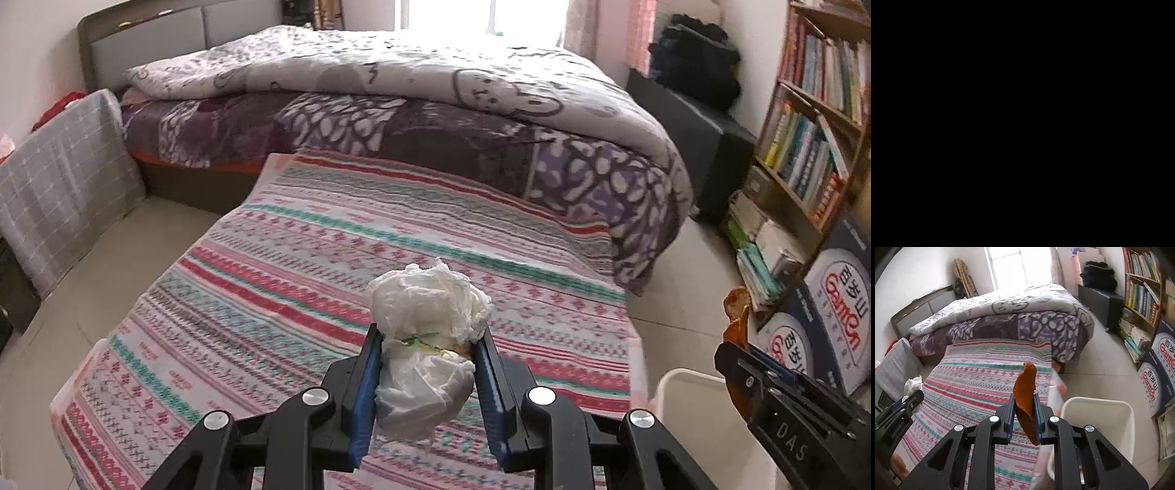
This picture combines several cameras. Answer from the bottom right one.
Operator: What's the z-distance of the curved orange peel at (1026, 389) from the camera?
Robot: 4.5 inches.
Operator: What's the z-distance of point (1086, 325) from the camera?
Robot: 19.7 inches.
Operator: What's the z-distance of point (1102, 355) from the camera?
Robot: 29.1 inches.
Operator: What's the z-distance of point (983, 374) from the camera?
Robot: 15.6 inches.
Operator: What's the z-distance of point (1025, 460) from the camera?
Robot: 7.7 inches.
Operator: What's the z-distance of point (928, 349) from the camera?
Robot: 30.6 inches.
